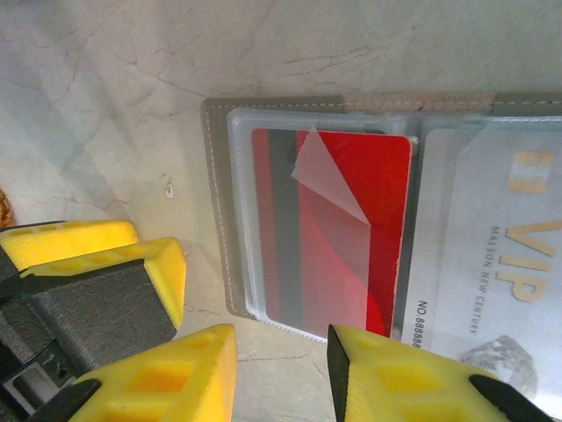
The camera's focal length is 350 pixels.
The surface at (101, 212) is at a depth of 209 mm.
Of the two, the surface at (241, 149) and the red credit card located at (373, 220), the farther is the surface at (241, 149).
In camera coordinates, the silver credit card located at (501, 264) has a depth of 103 mm.
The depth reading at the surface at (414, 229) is 111 mm.
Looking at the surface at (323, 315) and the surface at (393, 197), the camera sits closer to the surface at (393, 197).
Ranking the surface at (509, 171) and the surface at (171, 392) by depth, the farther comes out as the surface at (509, 171).
